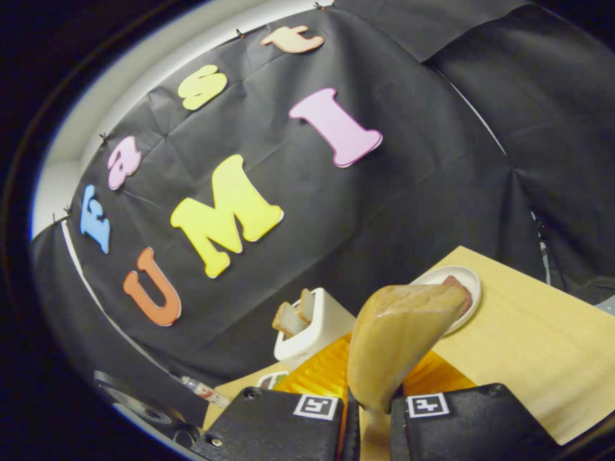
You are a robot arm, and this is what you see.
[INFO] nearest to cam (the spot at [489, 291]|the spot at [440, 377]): the spot at [440, 377]
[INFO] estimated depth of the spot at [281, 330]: 16 inches
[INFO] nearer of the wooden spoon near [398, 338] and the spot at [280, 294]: the wooden spoon near [398, 338]
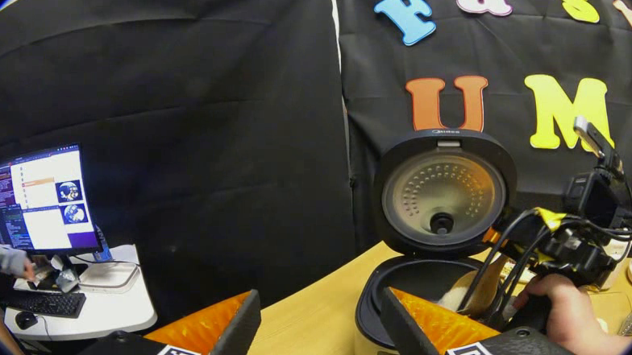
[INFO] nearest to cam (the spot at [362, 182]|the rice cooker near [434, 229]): the rice cooker near [434, 229]
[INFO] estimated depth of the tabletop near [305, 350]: 14 inches
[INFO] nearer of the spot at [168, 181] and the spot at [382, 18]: the spot at [168, 181]
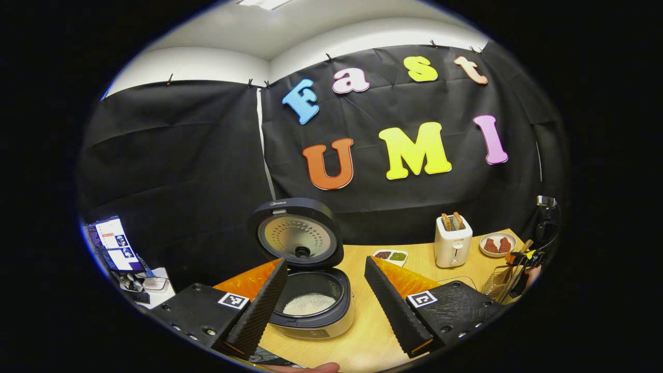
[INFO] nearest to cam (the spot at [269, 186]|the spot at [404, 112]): the spot at [404, 112]
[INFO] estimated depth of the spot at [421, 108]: 25 inches
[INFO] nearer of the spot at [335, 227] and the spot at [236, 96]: the spot at [335, 227]
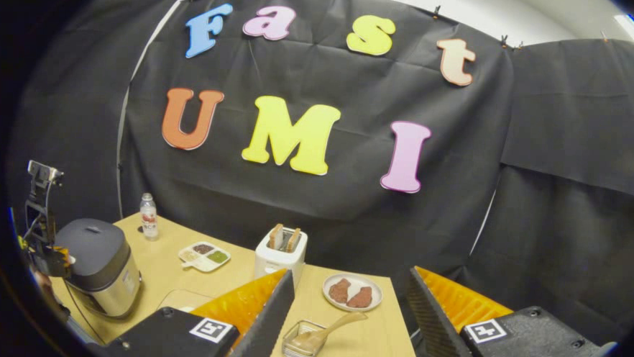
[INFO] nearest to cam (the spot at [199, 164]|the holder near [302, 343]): the holder near [302, 343]
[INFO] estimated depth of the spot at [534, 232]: 22 inches
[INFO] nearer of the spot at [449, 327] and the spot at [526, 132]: the spot at [449, 327]
